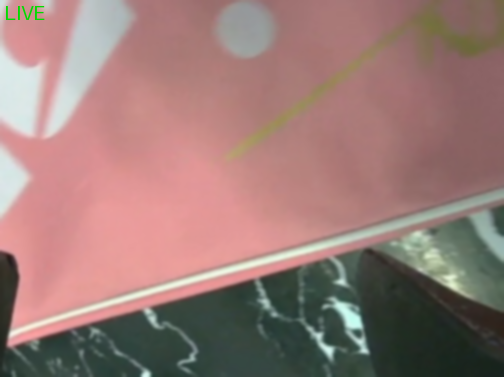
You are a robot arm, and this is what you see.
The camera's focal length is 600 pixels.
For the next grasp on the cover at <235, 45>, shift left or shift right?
Right
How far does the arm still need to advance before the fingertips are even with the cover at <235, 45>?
6 cm
